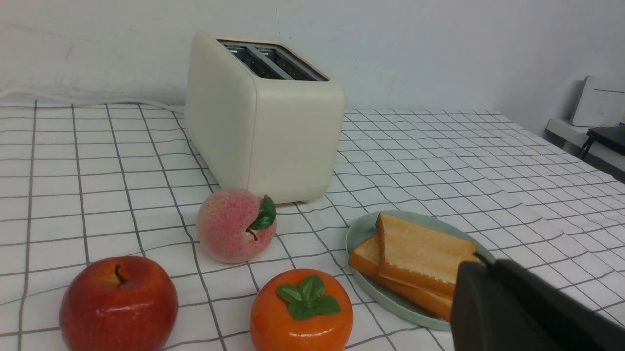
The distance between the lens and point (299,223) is 0.549 m.
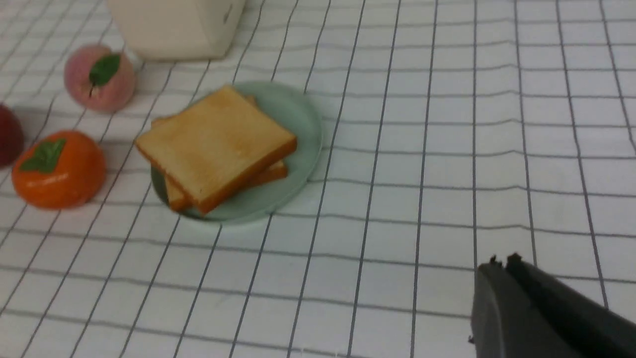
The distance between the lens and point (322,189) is 0.452 m.
